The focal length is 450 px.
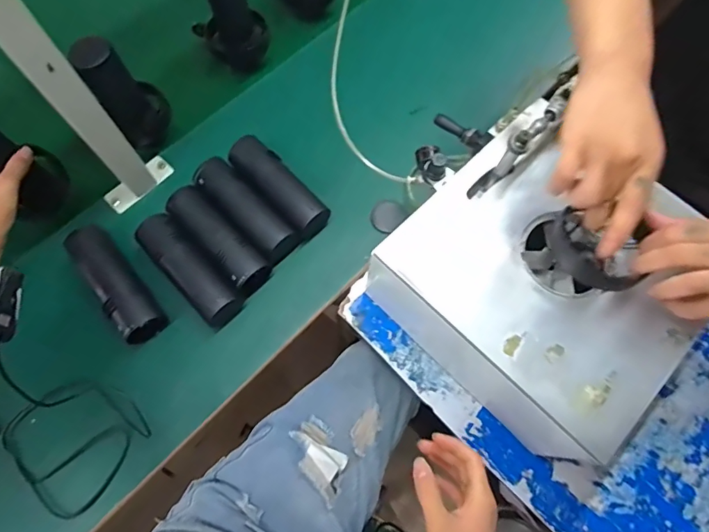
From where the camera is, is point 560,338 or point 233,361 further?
point 233,361

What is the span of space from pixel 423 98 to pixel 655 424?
0.639 meters

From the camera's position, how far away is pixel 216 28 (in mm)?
713

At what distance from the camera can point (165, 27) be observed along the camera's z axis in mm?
877

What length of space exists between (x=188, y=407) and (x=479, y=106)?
711 millimetres

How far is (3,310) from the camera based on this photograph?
0.424 meters

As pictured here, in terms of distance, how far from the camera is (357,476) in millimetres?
538

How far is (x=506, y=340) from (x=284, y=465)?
0.912 feet

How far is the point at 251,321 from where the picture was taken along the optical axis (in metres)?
0.636

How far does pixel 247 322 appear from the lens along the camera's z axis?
0.635 m

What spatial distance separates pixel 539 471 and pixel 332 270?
1.228 feet

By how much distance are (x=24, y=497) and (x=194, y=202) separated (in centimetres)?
41.6

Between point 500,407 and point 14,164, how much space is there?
2.191 ft

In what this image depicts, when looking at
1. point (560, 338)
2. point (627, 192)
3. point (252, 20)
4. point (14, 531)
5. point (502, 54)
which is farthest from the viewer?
point (502, 54)

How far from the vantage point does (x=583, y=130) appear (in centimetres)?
41.0

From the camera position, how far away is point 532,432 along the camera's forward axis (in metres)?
0.575

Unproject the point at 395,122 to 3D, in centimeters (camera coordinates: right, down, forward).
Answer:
(7.6, -27.0, 84.8)

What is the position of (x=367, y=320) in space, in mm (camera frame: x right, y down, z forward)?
(18, 76, 625)

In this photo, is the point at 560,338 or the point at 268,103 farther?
the point at 268,103

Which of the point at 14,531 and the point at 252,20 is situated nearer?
the point at 14,531

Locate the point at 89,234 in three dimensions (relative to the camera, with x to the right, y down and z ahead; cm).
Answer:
(-34.4, -4.1, 58.1)

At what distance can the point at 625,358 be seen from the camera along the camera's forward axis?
1.490ft

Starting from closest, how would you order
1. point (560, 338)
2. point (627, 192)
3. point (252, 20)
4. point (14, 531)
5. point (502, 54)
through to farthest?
point (627, 192), point (560, 338), point (14, 531), point (252, 20), point (502, 54)
